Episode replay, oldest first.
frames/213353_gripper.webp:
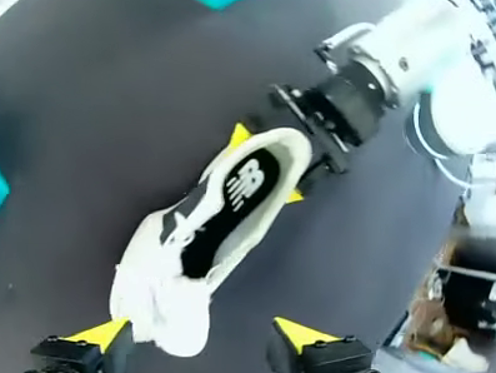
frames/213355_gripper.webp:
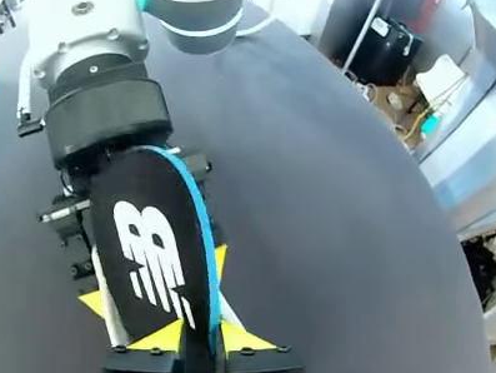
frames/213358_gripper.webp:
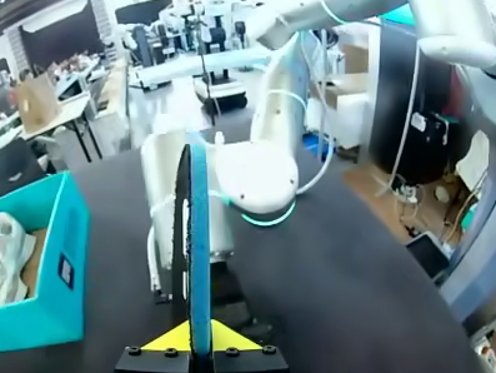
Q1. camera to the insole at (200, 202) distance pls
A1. The camera sees the insole at (200, 202) at a depth of 9 centimeters.

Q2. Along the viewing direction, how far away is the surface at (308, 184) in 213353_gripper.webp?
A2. The camera sees the surface at (308, 184) in 213353_gripper.webp at a depth of 32 centimeters.

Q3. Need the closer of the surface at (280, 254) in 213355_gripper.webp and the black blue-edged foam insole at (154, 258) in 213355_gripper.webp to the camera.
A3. Measured from the camera, the closer of the surface at (280, 254) in 213355_gripper.webp and the black blue-edged foam insole at (154, 258) in 213355_gripper.webp is the black blue-edged foam insole at (154, 258) in 213355_gripper.webp.

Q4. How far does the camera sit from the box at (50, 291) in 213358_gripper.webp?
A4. The scene depth at the box at (50, 291) in 213358_gripper.webp is 29 centimeters.

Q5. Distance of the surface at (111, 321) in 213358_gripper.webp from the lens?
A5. Along the camera's viewing axis, the surface at (111, 321) in 213358_gripper.webp is 37 centimeters out.

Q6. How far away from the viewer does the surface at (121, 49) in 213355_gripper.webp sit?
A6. The surface at (121, 49) in 213355_gripper.webp is at a depth of 15 centimeters.

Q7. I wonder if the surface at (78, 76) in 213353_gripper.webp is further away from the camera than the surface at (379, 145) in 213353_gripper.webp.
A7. no

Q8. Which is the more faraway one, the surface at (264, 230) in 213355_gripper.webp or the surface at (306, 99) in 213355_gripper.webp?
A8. Between the surface at (264, 230) in 213355_gripper.webp and the surface at (306, 99) in 213355_gripper.webp, the greater distance from the camera belongs to the surface at (306, 99) in 213355_gripper.webp.

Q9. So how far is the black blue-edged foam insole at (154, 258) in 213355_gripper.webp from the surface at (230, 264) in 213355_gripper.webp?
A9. The distance separating the black blue-edged foam insole at (154, 258) in 213355_gripper.webp and the surface at (230, 264) in 213355_gripper.webp is roughly 14 centimeters.

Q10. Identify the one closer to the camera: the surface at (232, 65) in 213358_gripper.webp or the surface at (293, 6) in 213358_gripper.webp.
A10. When the surface at (232, 65) in 213358_gripper.webp and the surface at (293, 6) in 213358_gripper.webp are compared by distance to the camera, the closer is the surface at (293, 6) in 213358_gripper.webp.

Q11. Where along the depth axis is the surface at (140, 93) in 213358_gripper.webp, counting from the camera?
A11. The camera sees the surface at (140, 93) in 213358_gripper.webp at a depth of 389 centimeters.

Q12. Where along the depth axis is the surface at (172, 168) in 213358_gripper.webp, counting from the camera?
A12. The surface at (172, 168) in 213358_gripper.webp lies at roughly 32 centimeters from the camera.

